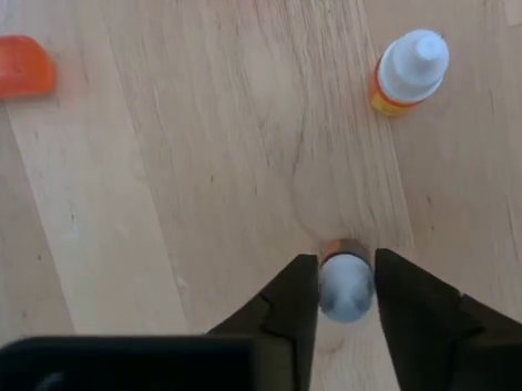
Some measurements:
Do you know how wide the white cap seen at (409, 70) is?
I'd put it at 1.8 cm.
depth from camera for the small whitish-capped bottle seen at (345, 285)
Roughly 9.9 cm from the viewpoint.
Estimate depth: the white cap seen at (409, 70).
Depth: 9.3 cm.
